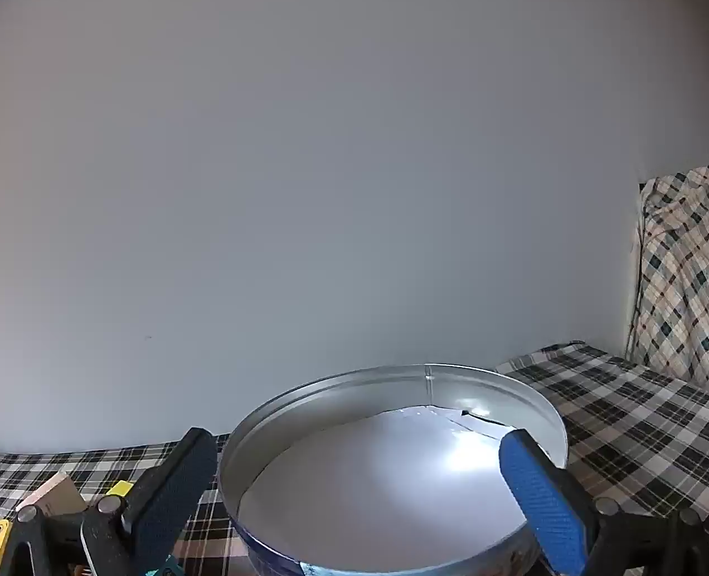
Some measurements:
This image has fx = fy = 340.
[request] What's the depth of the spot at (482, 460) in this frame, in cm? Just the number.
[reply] 25.6
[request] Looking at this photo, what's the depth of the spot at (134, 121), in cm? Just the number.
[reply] 31.3
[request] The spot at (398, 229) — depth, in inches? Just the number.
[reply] 15.7
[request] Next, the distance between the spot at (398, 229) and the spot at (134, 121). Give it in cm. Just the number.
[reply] 35.4
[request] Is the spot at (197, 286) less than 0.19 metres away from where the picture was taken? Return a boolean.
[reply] False
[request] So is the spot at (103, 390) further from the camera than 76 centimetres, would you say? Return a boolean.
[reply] False
